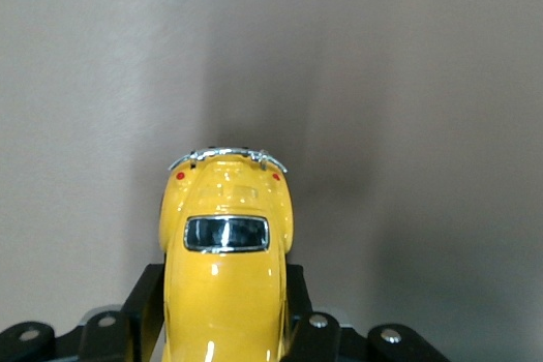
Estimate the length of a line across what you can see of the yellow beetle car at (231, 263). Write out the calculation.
Actual span: about 3.7 cm
Edges: (166, 263), (284, 263)
Span in pixels = 284 - 166 = 118 px
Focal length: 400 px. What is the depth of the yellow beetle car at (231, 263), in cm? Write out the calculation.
Distance from the camera = focal length * actual span / span in pixels = 400 * 3.7 / 118 = 12.5 cm
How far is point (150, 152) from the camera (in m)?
0.20
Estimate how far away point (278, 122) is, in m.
0.20
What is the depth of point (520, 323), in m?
0.23
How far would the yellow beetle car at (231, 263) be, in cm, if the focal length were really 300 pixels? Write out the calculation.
Distance from the camera = focal length * actual span / span in pixels = 300 * 3.7 / 118 = 9.4 cm
